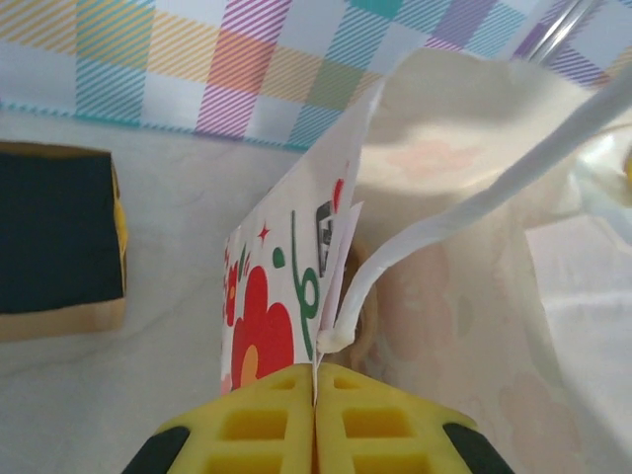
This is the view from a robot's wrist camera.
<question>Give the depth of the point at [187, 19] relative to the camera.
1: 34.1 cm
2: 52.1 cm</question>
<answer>2</answer>
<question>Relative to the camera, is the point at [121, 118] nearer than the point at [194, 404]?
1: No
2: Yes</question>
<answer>1</answer>
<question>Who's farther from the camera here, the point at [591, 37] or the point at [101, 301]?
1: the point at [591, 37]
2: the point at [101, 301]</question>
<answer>1</answer>
